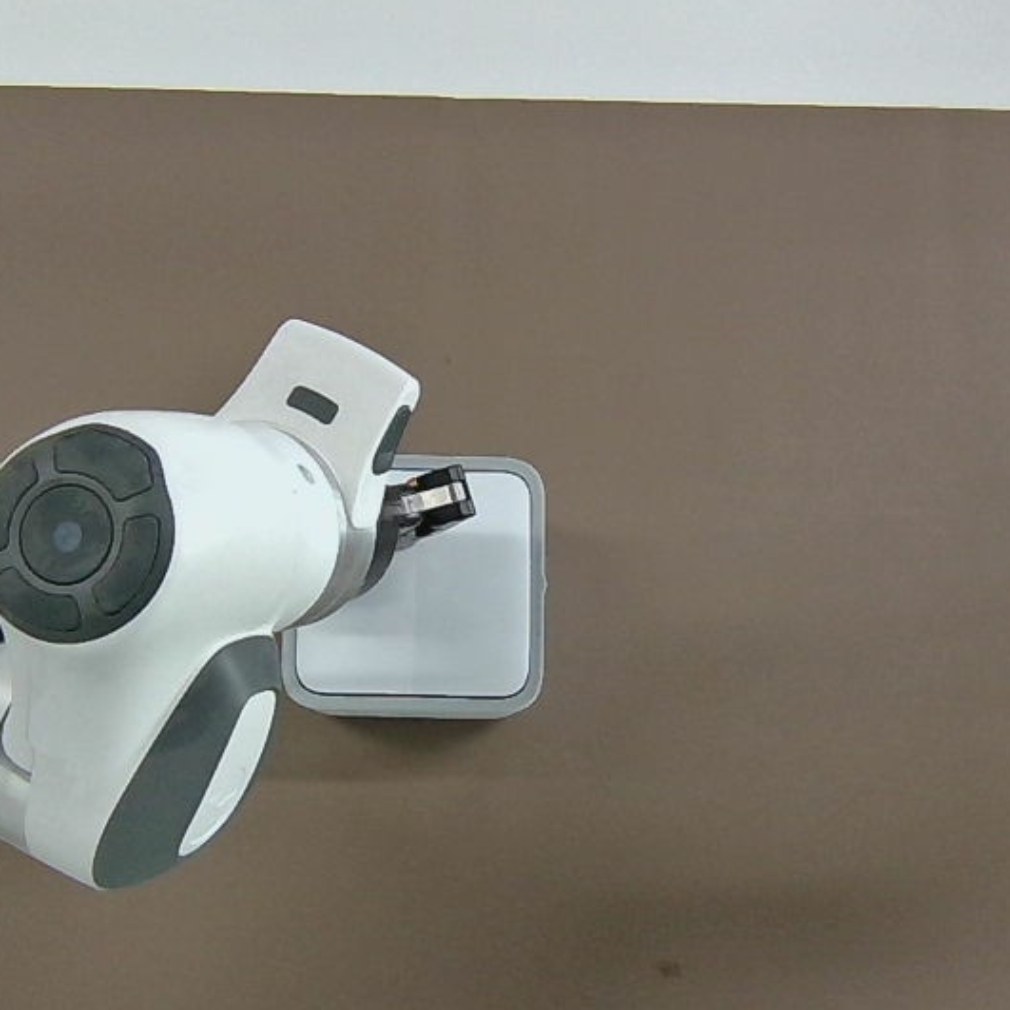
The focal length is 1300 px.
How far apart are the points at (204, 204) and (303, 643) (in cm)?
36.1
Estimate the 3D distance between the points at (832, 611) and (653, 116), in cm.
37.4
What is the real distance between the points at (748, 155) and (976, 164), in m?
0.162
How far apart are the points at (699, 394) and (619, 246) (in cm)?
12.3
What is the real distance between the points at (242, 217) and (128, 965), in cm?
51.8
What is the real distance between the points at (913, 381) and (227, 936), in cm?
59.9
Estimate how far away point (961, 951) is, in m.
0.852
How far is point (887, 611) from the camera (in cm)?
88.6
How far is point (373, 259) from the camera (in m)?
0.919
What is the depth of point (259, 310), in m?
0.902
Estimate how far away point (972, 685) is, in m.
0.883
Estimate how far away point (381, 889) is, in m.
0.854
